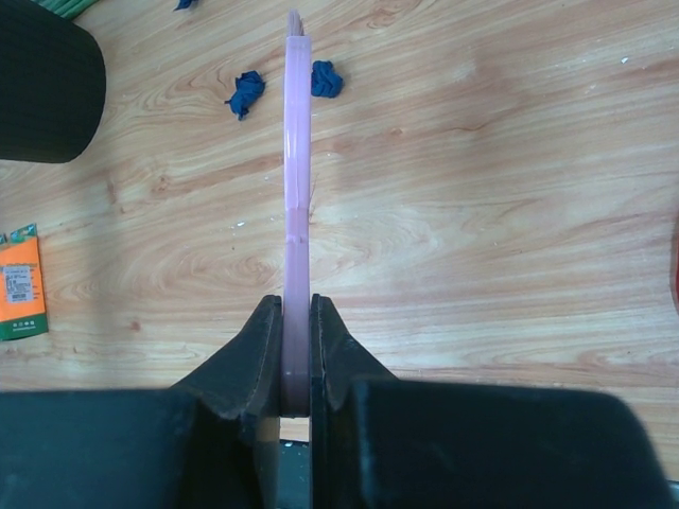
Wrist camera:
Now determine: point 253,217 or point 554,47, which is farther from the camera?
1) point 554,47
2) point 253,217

2

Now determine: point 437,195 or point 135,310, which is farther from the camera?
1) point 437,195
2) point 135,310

2

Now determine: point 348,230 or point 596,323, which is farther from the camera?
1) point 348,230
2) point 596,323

1

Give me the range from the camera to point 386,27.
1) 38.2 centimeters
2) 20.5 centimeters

1

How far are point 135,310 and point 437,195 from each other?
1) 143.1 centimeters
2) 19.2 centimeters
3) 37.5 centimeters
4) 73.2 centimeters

3

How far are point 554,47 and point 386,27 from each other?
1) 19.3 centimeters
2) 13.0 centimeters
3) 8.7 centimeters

2

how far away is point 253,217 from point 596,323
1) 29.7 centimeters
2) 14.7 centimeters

1

